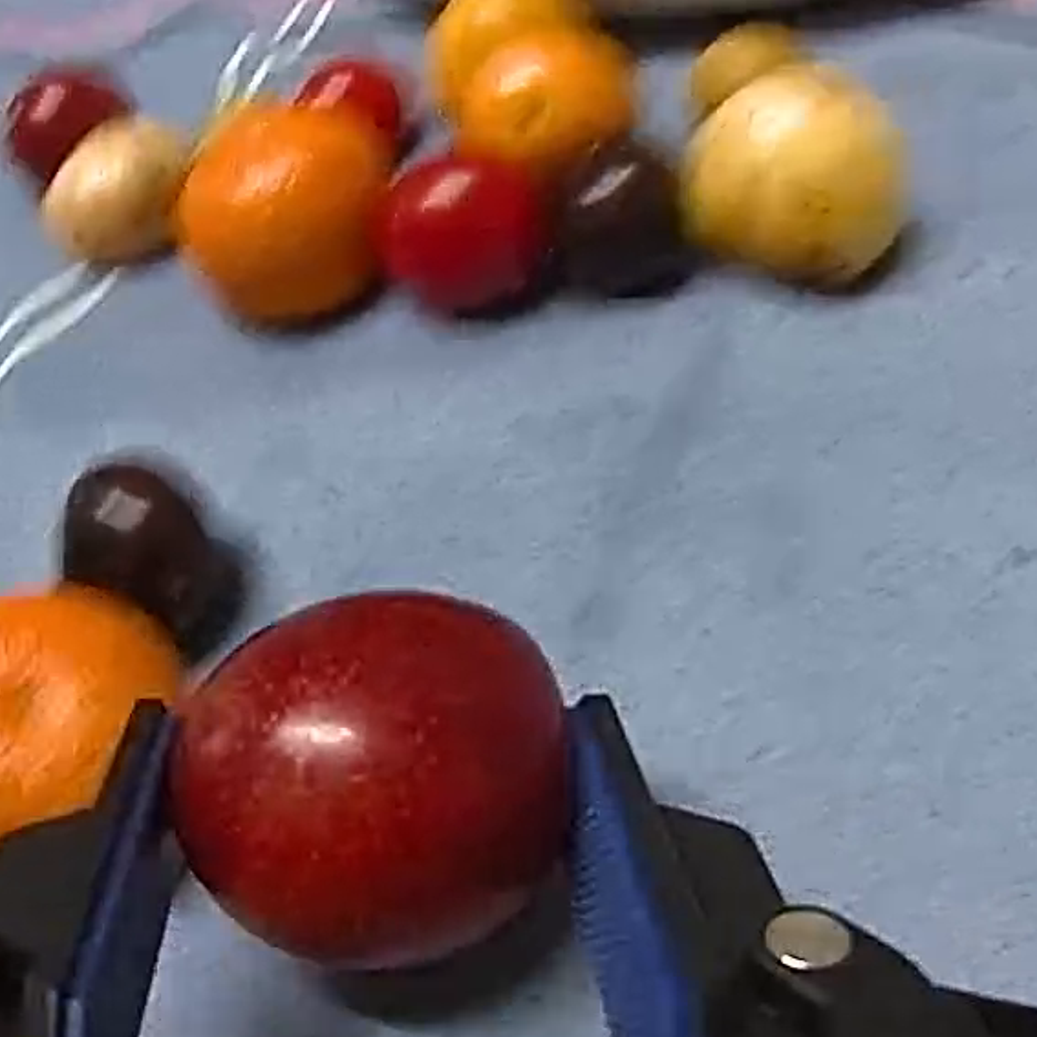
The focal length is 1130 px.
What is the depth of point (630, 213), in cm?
19.5
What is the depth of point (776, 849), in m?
0.123
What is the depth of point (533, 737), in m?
0.106
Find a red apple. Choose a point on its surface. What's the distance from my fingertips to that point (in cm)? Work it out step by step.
Where the fingertips would meet: pixel (391, 754), depth ≈ 12.9 cm
Red apple: pixel (375, 778), depth ≈ 9.7 cm
Forward = object depth - fingertip depth = 9.7 - 12.9 = -3.2 cm
Right of the fingertips ≈ -0.2 cm
Down from the fingertips ≈ -0.7 cm
Straight-line distance = sqrt(forward^2 + right^2 + down^2) = sqrt((-3.2)^2 + (-0.2)^2 + (-0.7)^2) = 3.3 cm
